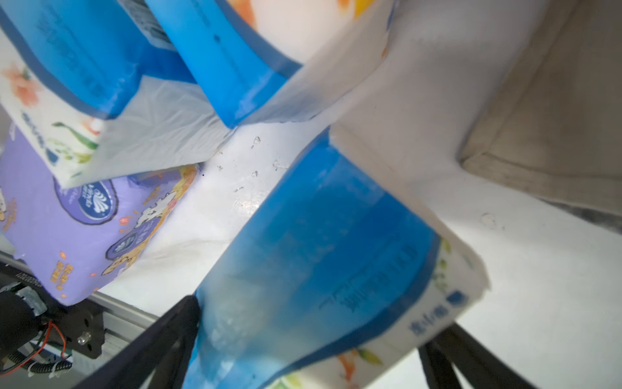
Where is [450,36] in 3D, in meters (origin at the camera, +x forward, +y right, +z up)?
(0.121, 0.082, 0.077)

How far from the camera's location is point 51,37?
6.7 cm

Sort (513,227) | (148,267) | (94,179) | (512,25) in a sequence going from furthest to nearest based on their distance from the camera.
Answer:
1. (148,267)
2. (513,227)
3. (512,25)
4. (94,179)

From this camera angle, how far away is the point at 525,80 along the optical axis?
11.5 centimetres

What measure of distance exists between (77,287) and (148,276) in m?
0.061

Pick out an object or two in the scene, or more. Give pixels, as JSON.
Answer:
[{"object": "tilted blue-and-white pack", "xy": [319, 252]}]

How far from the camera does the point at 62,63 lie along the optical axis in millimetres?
69

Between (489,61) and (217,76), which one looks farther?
(489,61)

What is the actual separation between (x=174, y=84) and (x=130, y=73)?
0.048 feet

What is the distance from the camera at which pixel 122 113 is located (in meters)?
0.077

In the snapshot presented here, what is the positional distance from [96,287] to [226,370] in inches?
6.83

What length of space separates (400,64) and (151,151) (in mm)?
143

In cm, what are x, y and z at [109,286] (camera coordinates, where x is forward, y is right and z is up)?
(23.5, -21.0, -10.1)

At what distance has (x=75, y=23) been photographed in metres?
0.066

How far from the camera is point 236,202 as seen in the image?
0.575ft

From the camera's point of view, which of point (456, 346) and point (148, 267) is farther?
point (148, 267)

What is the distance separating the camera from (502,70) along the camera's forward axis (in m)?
0.119

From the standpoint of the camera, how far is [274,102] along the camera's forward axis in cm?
6.9
